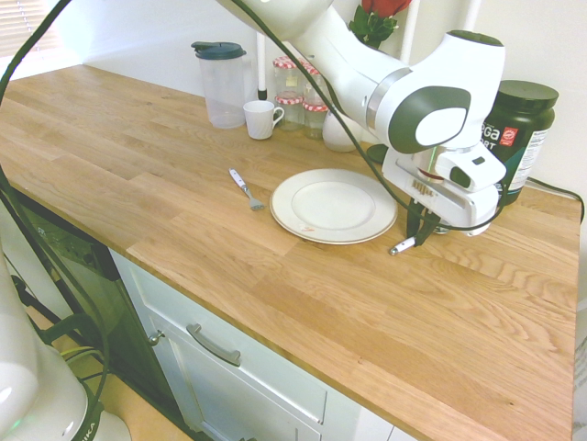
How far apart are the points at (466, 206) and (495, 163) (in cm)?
6.8
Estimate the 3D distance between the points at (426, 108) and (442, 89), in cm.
3.0
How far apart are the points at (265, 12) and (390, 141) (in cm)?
21.2
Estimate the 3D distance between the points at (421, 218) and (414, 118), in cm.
26.8
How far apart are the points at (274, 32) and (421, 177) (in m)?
0.354
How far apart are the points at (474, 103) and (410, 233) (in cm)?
26.7
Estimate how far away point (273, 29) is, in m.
0.294
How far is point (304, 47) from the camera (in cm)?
41.2
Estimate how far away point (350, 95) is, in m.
0.464
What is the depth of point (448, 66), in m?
0.401
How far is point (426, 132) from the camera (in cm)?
41.0
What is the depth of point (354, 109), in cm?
46.5
